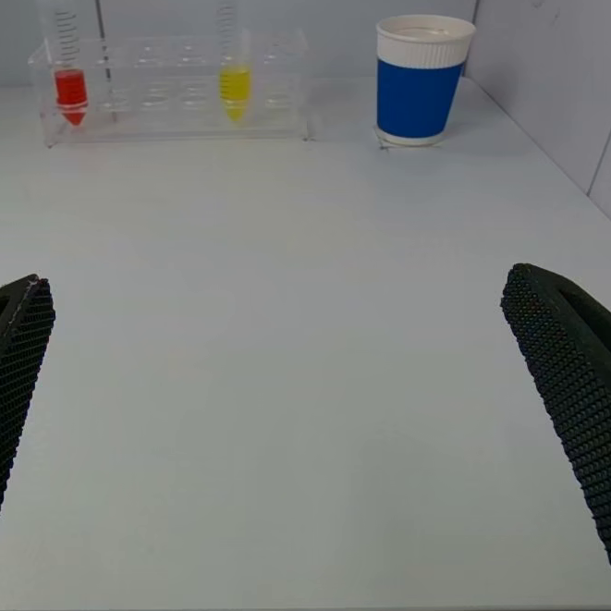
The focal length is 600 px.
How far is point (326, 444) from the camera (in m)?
0.273
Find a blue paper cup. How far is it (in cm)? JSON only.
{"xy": [422, 45], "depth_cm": 45.9}
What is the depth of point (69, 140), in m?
0.549
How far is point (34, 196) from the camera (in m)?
0.469
